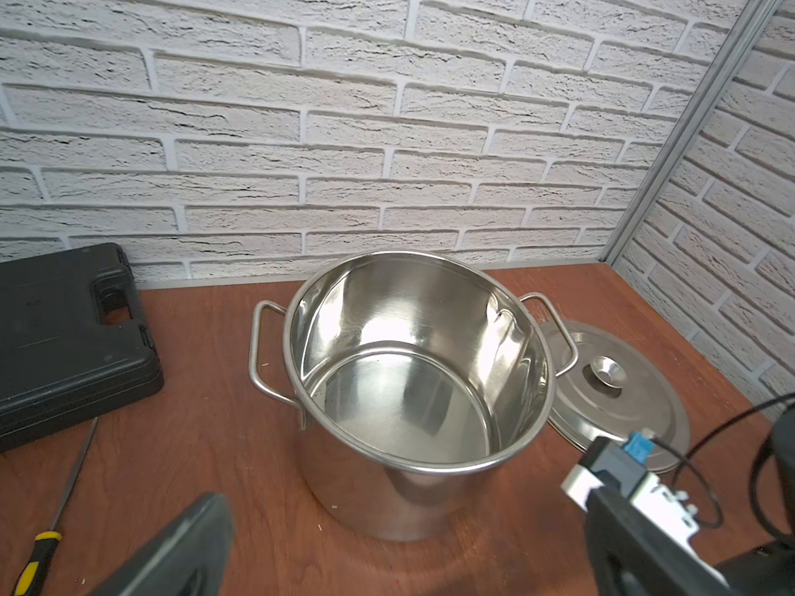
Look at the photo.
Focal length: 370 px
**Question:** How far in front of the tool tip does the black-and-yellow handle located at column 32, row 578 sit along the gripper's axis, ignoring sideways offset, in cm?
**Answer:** 11.0 cm.

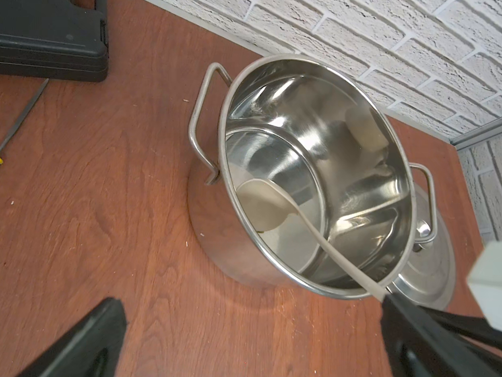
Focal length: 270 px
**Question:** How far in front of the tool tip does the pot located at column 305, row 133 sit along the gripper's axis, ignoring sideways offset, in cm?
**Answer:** 34.8 cm.

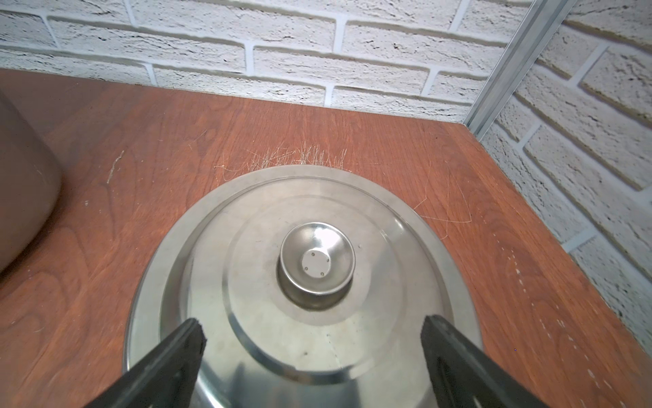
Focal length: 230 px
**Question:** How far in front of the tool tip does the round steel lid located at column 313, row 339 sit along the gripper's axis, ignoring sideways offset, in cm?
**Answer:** 2.7 cm.

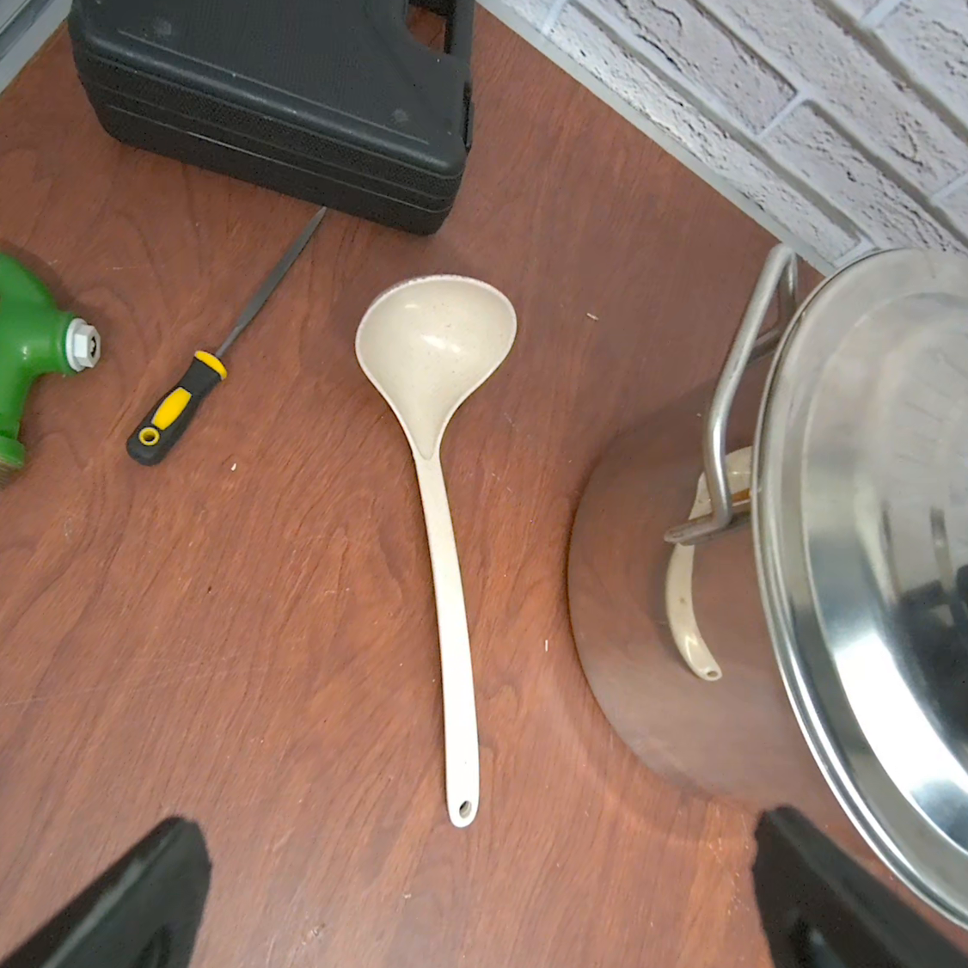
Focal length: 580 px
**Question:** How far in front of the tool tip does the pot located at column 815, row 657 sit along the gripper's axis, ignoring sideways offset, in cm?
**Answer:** 8.8 cm.

